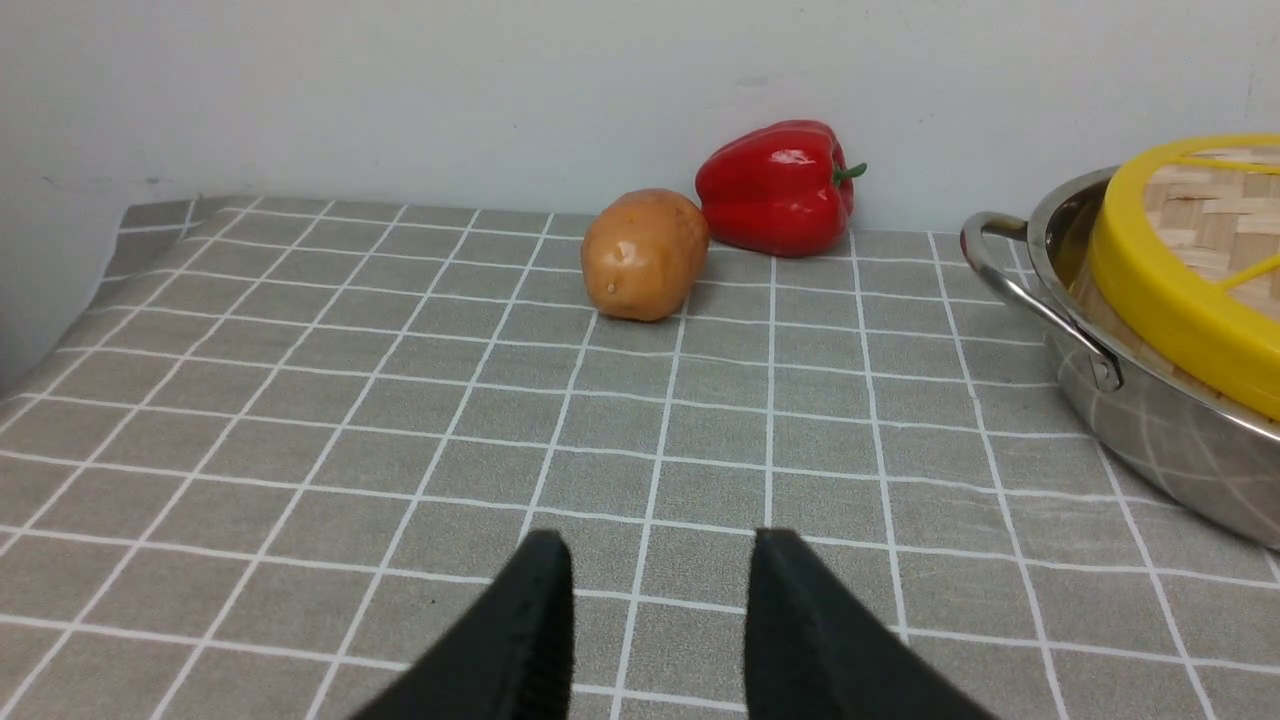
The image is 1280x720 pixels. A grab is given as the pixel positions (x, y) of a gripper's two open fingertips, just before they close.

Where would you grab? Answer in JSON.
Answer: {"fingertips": [[560, 267], [728, 257]]}

